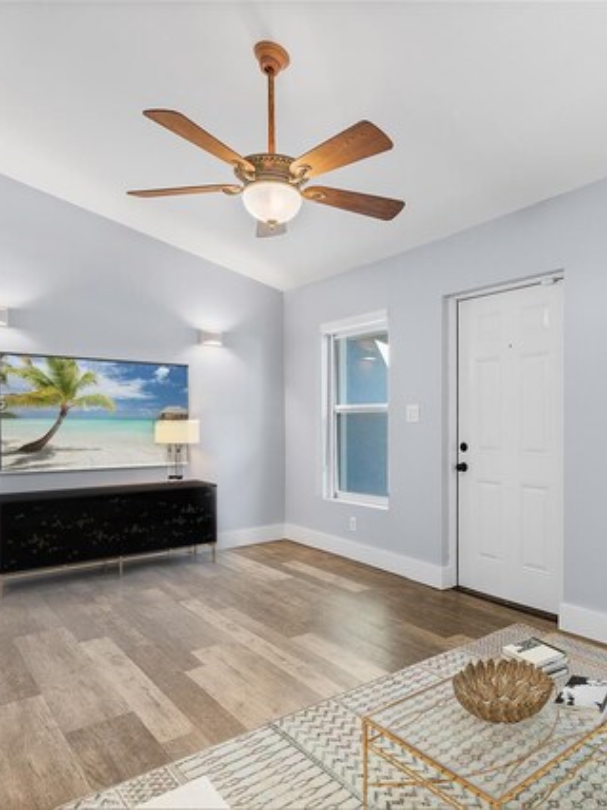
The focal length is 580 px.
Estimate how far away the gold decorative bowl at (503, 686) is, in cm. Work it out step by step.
Edge pixels: (452, 688), (554, 688)
Real span ≈ 30.6 cm
Apparent span = 554 - 452 = 102 px
Depth = focal length × real span / apparent span = 580 × 30.6 / 102 = 174.0 cm
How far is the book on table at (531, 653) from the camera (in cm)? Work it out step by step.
Edge pixels: (506, 644), (565, 670)
Real span ≈ 22.0 cm
Apparent span = √((565 - 506)² + (670 - 644)²) = 64 px
Depth = focal length × real span / apparent span = 580 × 22.0 / 64 = 199.4 cm
